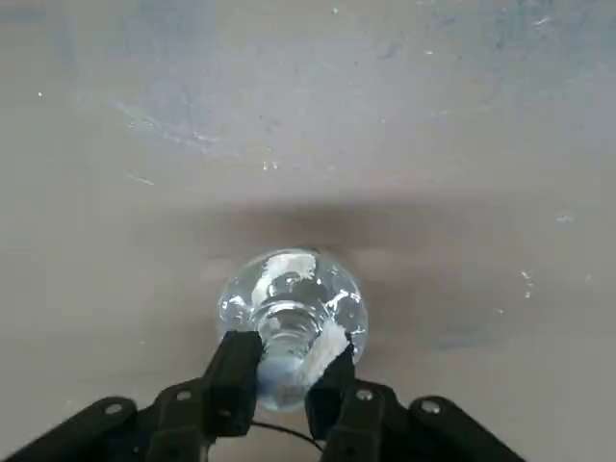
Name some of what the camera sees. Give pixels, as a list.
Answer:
- alcohol lamp [292, 308]

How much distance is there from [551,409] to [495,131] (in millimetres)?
191

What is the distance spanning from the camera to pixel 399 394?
249 mm

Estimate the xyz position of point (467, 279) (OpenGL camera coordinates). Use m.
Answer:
(0.099, -0.028, -0.235)

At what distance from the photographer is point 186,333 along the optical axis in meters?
0.240

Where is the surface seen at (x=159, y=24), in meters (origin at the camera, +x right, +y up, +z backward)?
(-0.085, 0.119, -0.208)

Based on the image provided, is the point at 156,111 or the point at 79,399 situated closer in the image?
the point at 156,111

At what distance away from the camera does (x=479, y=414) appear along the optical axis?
25.2cm

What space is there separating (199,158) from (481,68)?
0.563ft

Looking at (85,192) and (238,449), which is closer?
(85,192)

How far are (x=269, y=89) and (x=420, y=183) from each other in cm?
10.4

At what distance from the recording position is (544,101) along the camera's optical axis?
21.5 cm

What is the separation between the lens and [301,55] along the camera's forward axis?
21.1cm

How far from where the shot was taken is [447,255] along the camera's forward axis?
232mm

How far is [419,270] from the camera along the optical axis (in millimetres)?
233

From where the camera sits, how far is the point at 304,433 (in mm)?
253

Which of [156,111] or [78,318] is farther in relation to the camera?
[78,318]

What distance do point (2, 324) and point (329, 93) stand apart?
0.832 feet
